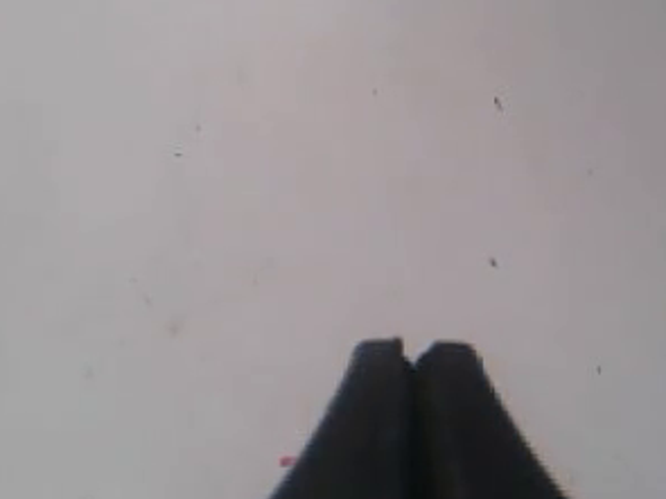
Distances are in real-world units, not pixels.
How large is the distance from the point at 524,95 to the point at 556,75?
1.8 cm

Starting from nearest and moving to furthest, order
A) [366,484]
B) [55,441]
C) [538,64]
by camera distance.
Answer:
1. [366,484]
2. [55,441]
3. [538,64]

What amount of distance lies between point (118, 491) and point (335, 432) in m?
0.353

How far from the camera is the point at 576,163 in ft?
1.527

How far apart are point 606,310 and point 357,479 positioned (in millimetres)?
360

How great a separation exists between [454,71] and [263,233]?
0.376 ft

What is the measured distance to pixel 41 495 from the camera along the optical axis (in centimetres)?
43.5

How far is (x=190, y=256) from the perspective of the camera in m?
0.472

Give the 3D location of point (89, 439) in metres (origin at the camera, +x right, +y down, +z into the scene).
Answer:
(-0.092, 0.071, 0.443)

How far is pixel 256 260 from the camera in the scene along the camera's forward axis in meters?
0.467

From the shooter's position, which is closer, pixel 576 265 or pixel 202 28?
pixel 576 265

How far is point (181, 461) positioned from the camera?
1.419ft

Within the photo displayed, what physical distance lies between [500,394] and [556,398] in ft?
0.069

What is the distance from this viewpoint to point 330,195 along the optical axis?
476mm

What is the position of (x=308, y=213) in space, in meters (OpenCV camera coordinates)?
(-0.011, -0.015, 0.473)

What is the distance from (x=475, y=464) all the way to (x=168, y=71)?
448 millimetres

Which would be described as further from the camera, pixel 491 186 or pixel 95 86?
pixel 95 86

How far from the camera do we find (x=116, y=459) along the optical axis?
1.434ft

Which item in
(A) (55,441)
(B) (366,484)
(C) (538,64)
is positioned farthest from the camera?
(C) (538,64)

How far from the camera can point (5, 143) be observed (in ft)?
1.683

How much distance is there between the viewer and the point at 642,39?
19.27 inches

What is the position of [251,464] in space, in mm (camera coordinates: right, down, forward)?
(-30, 79, 428)

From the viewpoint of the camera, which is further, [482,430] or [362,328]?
[362,328]
